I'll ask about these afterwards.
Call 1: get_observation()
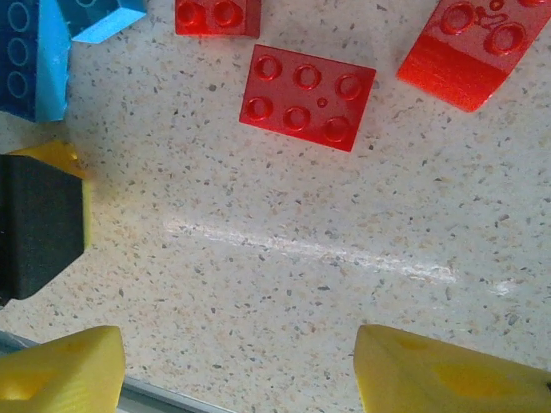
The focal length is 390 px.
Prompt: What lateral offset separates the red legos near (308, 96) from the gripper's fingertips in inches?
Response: 1 inch to the right.

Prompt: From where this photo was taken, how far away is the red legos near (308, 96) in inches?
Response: Approx. 6 inches.

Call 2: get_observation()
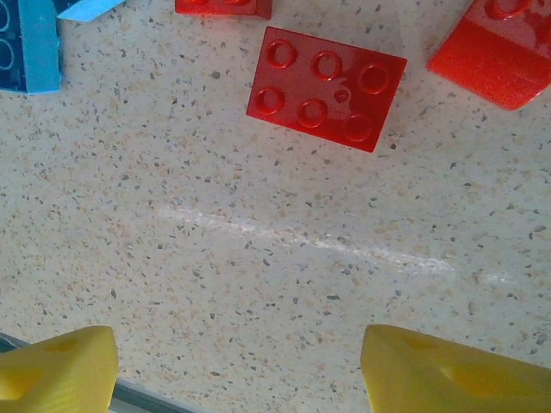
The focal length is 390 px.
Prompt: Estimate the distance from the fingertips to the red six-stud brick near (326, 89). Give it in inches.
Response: Approx. 3 inches.

